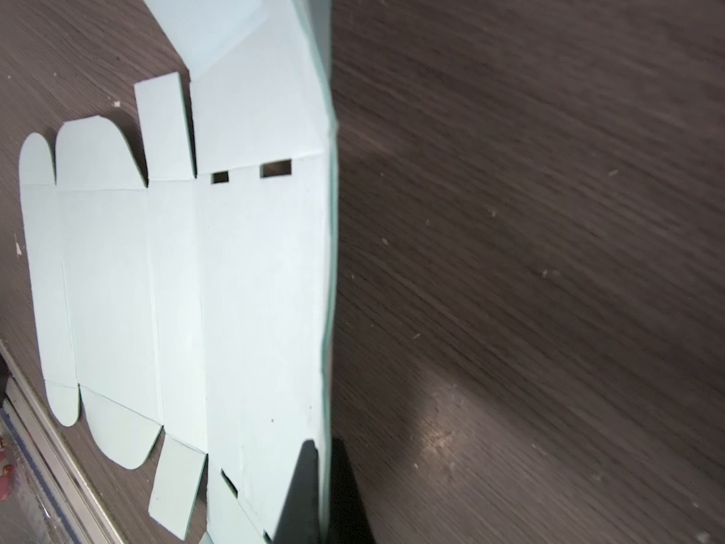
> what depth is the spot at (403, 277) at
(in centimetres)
12.6cm
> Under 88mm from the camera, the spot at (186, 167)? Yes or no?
no
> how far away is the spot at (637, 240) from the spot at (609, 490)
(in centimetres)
7.4cm
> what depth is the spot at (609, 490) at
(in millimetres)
112mm
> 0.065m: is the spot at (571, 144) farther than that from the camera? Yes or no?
yes
